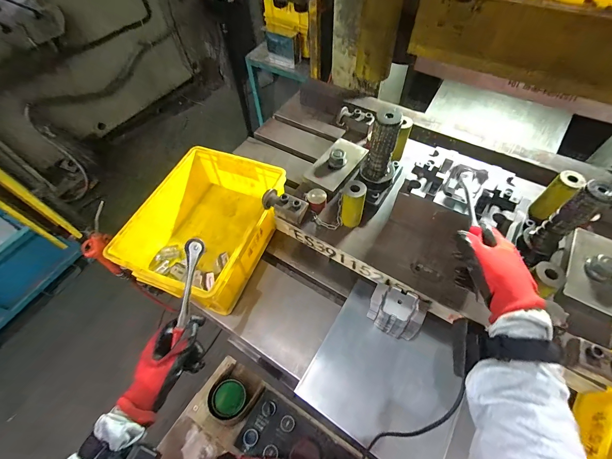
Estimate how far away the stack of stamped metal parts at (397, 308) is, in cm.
55.0
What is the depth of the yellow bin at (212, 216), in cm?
67.6
